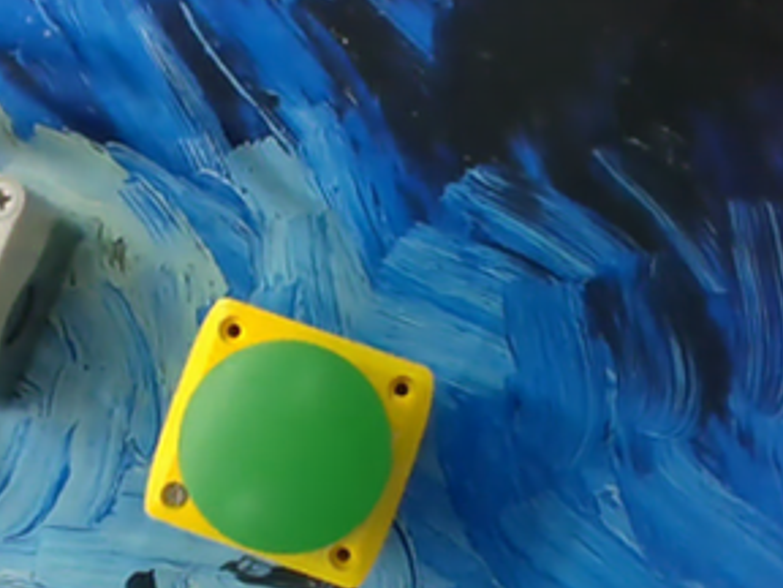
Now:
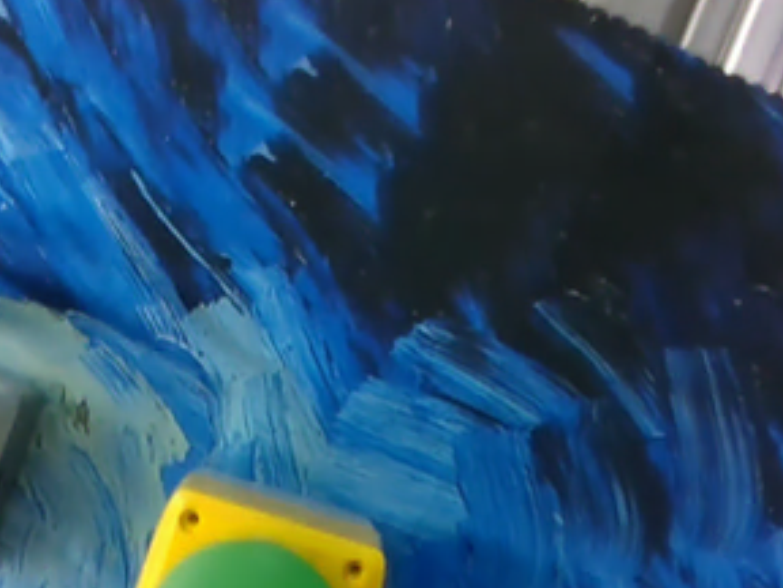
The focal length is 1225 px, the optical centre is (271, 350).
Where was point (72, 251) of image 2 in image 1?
[116, 82]
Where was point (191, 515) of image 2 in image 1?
[232, 327]
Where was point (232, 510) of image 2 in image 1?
[275, 320]
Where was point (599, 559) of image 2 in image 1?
[653, 419]
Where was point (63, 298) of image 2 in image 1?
[105, 128]
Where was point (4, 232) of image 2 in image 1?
[47, 59]
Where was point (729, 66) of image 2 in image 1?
out of view
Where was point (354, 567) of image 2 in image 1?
[401, 386]
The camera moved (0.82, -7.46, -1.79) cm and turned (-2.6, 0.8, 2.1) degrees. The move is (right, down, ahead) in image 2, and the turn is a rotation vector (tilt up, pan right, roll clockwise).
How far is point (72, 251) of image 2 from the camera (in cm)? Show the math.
Match in image 1: (116, 82)
Lens distortion: small
With the camera's turn undone = (116, 82) rotated by (2.6, -0.8, -2.1) degrees = (86, 29)
Disparity in y = 29 - 251 = -222 px
Pixels from centre = 29 - 350 = -321 px
Depth = (focal length * move down - pixels from centre * move ahead) / disparity = (1225 * (-7.46) - (-321) * (-1.79)) / (-222) = (-9138.5 - 574.59) / (-222) = -9713.09 / (-222) = 43.8 cm
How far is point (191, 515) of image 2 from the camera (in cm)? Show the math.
Match in image 1: (232, 327)
Lens distortion: small
With the camera's turn undone = (232, 327) rotated by (2.6, -0.8, -2.1) degrees = (213, 273)
Disparity in y = 273 - 515 = -242 px
Pixels from centre = 273 - 350 = -77 px
Depth = (focal length * move down - pixels from centre * move ahead) / disparity = (1225 * (-7.46) - (-77) * (-1.79)) / (-242) = (-9138.5 - 137.83) / (-242) = -9276.33 / (-242) = 38.3 cm
